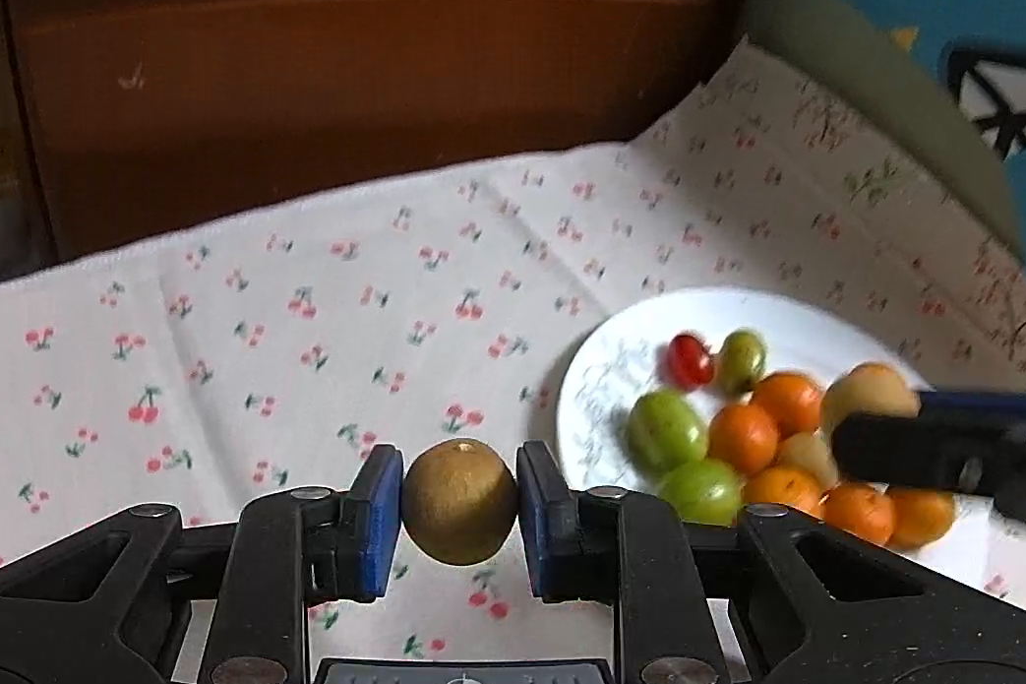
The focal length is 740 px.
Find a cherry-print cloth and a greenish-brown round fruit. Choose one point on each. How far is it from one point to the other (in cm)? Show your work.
Cherry-print cloth: at (205, 370), depth ≈ 29.0 cm
Greenish-brown round fruit: at (461, 495), depth ≈ 13.6 cm
Offset across the image ≈ 10.7 cm
Depth offset = 29.0 - 13.6 = 15.4 cm
Straight-line distance = √(offset across the image² + depth offset²) = √(10.7² + 15.4²) = 18.8 cm
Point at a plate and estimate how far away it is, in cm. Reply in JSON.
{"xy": [614, 366], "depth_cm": 31.1}
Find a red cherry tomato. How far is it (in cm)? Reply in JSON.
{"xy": [691, 366], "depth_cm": 31.1}
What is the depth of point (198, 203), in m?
0.402
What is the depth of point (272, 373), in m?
0.295
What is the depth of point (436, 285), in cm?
35.0
